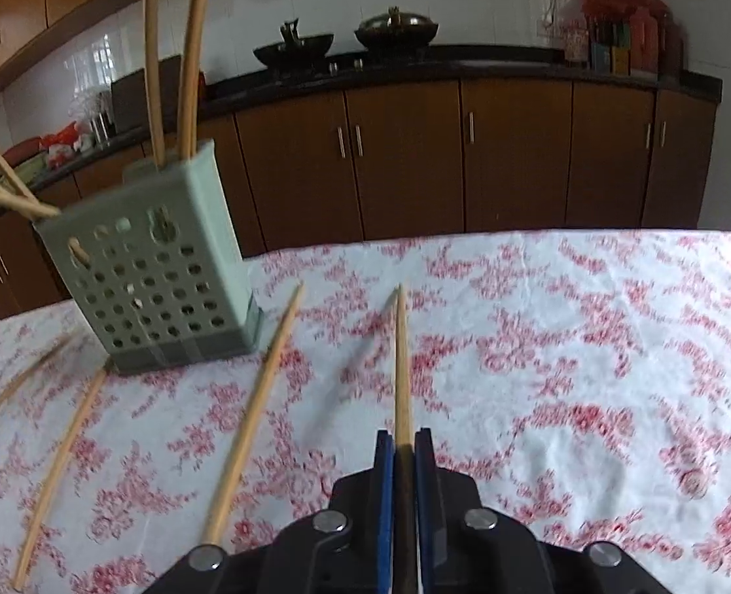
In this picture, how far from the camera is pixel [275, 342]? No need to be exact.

28 centimeters

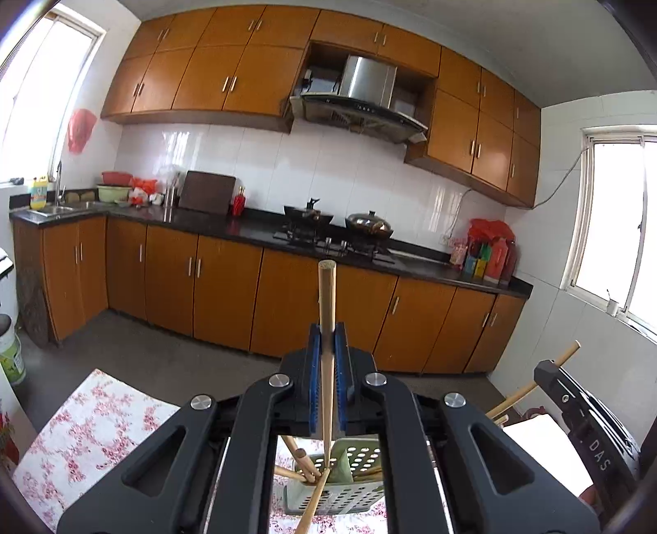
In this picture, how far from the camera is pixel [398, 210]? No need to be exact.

183 centimeters

